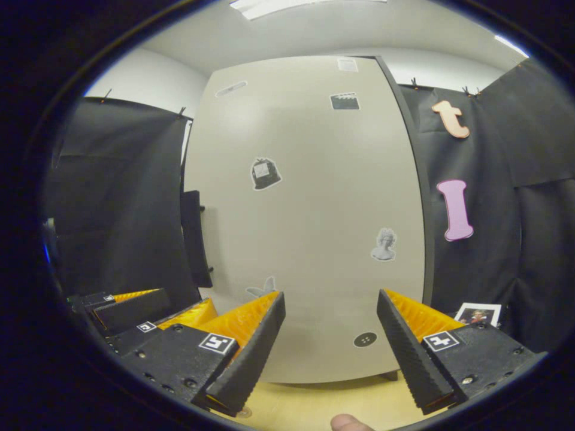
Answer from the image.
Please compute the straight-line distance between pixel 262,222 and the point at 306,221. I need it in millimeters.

65 millimetres

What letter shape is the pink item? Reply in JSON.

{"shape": "I"}

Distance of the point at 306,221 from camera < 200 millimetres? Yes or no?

no

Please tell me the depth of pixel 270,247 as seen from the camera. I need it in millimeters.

270 millimetres

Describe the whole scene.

A large pale upright panel with several grey sticker-like pictures on it fills the middle of a wide, round fisheye view. Black cloth hangs on both sides, with a peach letter t and a pink letter I on the right. Two black and yellow gripper jaws with square markers reach in from below, and a fingertip shows at the bottom edge.

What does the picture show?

A gripper with black and yellow jaws faces a pale panel decorated with grey cutout pictures, with black curtains on either side.

